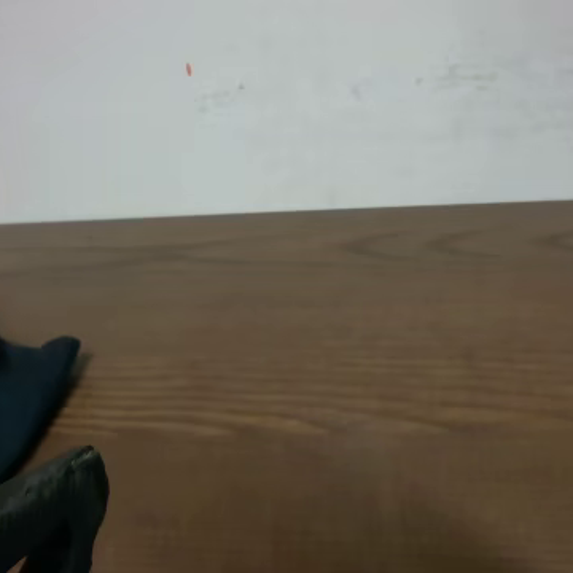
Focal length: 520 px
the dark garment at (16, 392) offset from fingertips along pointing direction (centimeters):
20
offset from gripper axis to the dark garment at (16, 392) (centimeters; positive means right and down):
-22, 13
